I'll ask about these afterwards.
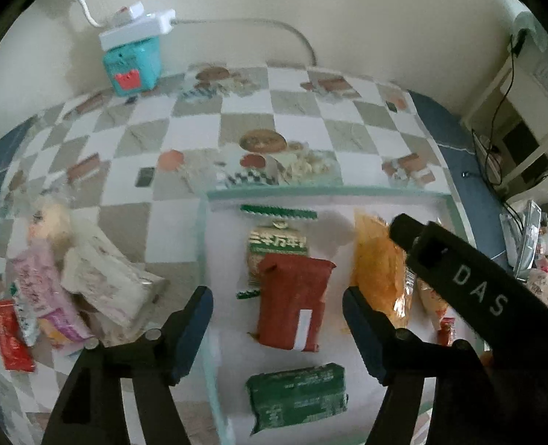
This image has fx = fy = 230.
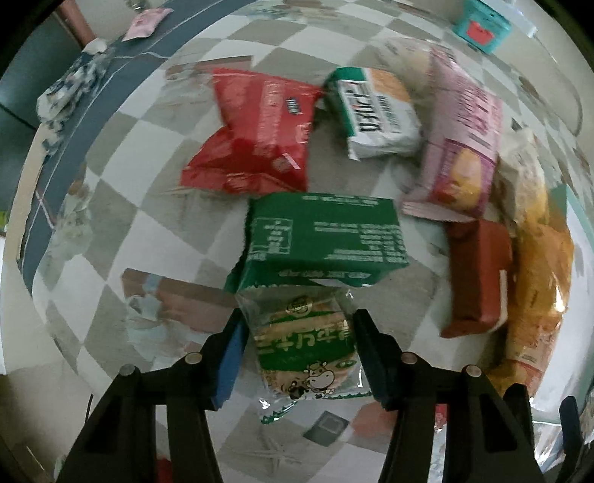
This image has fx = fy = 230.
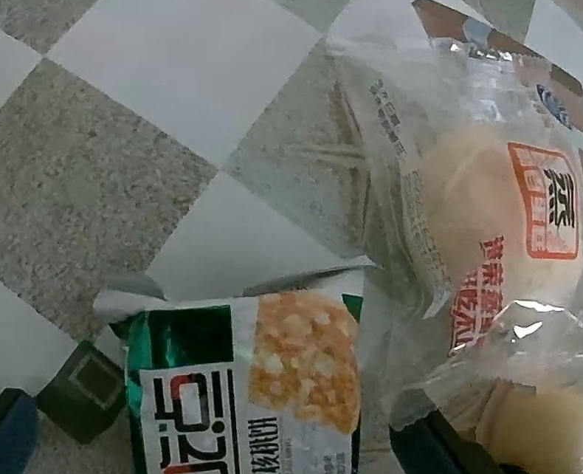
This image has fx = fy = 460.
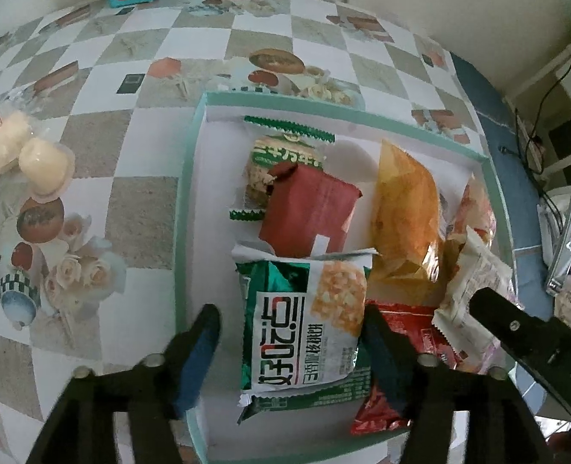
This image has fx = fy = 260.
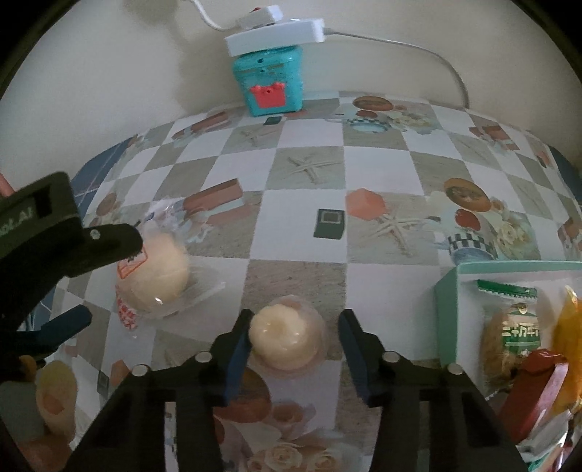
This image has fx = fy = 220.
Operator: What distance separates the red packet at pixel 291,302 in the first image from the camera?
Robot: 14 cm
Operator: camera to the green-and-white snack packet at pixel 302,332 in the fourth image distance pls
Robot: 10 cm
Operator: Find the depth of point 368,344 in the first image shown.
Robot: 8 cm
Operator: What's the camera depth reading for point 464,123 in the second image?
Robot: 9 cm
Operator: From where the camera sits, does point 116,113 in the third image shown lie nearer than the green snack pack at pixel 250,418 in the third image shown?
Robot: no
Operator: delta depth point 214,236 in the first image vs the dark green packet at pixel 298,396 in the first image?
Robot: 6 cm
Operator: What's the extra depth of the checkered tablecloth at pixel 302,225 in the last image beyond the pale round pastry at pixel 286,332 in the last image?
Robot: 6 cm
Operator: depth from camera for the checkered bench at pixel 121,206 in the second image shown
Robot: 14 cm
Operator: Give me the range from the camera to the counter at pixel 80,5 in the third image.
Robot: 12 cm
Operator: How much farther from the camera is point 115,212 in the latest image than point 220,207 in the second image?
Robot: 8 cm
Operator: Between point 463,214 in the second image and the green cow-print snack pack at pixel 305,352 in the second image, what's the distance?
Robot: 12 cm
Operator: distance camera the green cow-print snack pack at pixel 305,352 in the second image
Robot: 9 cm
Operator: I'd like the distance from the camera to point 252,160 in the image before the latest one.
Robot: 15 cm
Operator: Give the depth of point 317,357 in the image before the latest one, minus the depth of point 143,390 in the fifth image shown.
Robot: 5 cm
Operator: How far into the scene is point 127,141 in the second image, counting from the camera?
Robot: 15 cm
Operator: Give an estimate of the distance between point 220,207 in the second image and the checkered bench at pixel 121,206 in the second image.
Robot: 8 cm
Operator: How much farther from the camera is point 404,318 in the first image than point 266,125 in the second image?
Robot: 4 cm
